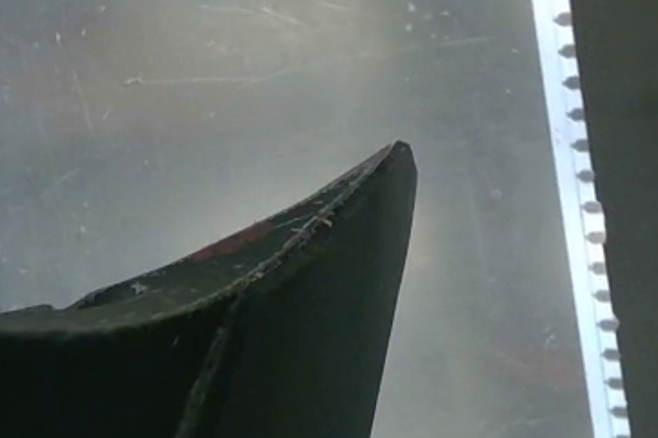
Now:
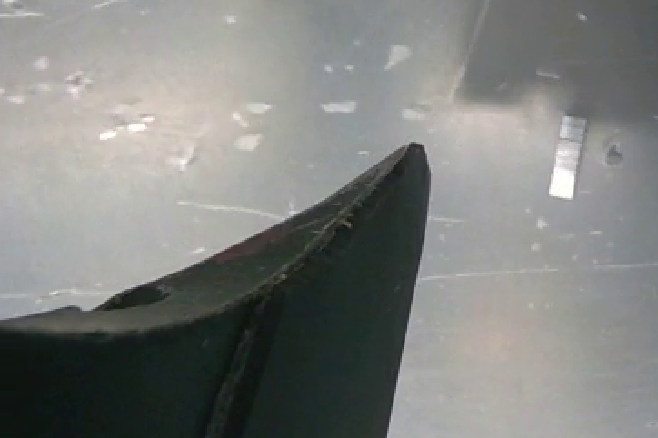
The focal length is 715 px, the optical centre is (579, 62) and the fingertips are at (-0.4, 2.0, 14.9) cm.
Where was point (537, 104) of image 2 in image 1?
out of view
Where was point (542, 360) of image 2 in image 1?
[416, 131]
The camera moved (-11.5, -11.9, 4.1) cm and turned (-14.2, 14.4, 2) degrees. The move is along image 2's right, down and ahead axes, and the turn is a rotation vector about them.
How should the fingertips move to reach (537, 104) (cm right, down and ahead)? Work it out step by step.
Match in image 1: out of view, so can't triangulate
Depth ≈ 17.1 cm
Right of the camera = (x - centre x) × depth / focal length = (537 - 579) × 17.1 / 715 = -1.0 cm
Down from the camera = (y - centre y) × depth / focal length = (104 - 62) × 17.1 / 715 = 1.0 cm
Offset = (right, down, depth) - fingertips = (-1.0, 1.0, 17.1) - (-0.4, 2.0, 14.9) = (-0.6, -1.0, 2.2) cm
Between the fingers? no
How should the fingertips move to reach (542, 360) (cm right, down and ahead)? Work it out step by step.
Match in image 1: (416, 131)
Lens distortion: small
With the camera's turn undone = (416, 131) rotated by (14.2, -14.4, -2) degrees = (208, -40)
Disparity in y = -40 - 360 = -400 px
Pixels from centre = -40 - 62 = -102 px
Depth = (focal length × move down - pixels from centre × move ahead) / disparity = (715 × (-11.9) - (-102) × 4.1) / (-400) = (-8508.5 - (-418.2)) / (-400) = -8090.3 / (-400) = 20.2 cm
Right of the camera = (x - centre x) × depth / focal length = (542 - 579) × 20.2 / 715 = -1.0 cm
Down from the camera = (y - centre y) × depth / focal length = (360 - 62) × 20.2 / 715 = 8.4 cm
Offset = (right, down, depth) - fingertips = (-1.0, 8.4, 20.2) - (-0.4, 2.0, 14.9) = (-0.6, 6.4, 5.3) cm
Between the fingers? no
